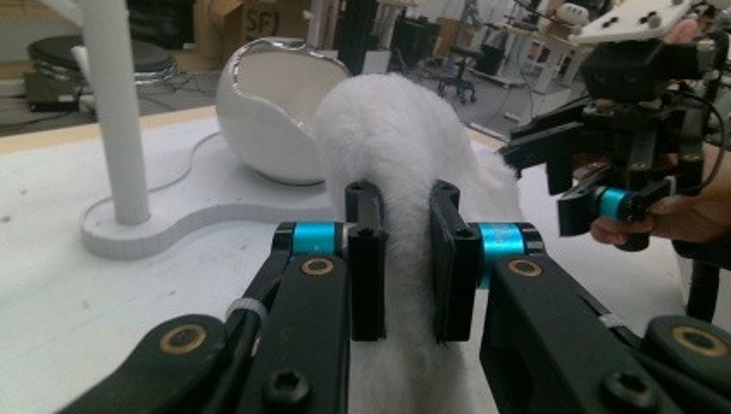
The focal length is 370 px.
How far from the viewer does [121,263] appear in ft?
0.76

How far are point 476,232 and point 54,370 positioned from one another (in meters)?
0.20

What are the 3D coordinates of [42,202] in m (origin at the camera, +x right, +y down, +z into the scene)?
(-0.227, -0.002, 0.261)

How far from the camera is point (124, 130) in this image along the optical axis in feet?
0.70

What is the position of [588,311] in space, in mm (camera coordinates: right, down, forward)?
(36, 17, 59)

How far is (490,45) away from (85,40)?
16.355ft

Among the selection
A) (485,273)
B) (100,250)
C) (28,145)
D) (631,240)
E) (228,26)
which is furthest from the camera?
(228,26)

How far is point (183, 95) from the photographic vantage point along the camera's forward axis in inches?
85.22

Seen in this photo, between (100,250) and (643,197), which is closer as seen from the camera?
(643,197)

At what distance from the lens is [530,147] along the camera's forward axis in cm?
24.8

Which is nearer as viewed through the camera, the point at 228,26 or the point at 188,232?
the point at 188,232

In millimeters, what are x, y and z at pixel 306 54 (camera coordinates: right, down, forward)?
(-53, -138, 341)

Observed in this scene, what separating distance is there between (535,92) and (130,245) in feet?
12.12

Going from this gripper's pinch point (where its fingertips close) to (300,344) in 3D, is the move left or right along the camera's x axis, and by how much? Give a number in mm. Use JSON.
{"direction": "left", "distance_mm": 20}

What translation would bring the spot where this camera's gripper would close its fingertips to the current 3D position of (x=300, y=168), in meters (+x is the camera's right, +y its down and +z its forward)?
(-0.061, -0.036, 0.183)

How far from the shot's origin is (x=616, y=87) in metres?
0.22

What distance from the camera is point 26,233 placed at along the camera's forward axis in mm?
234

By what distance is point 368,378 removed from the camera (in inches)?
3.55

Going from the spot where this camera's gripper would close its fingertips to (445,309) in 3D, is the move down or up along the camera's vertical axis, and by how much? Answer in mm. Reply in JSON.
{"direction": "down", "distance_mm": 17}

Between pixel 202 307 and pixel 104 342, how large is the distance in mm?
48

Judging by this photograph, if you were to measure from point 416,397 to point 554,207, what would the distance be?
41.8cm

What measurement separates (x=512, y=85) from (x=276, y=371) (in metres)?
4.78

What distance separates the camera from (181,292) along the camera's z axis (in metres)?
0.22

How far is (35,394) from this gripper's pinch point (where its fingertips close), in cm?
17.4

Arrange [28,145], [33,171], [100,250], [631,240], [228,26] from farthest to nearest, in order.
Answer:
[228,26] → [28,145] → [33,171] → [631,240] → [100,250]

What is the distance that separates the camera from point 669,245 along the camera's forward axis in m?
0.43

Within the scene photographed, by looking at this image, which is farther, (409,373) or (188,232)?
(188,232)
